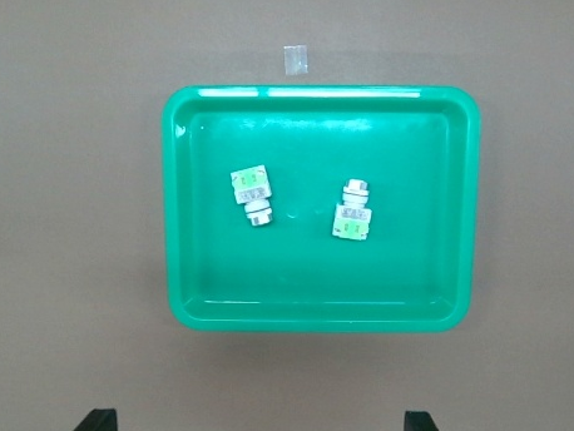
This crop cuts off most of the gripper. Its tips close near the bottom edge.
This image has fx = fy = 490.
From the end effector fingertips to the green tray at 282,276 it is 15.6 inches.
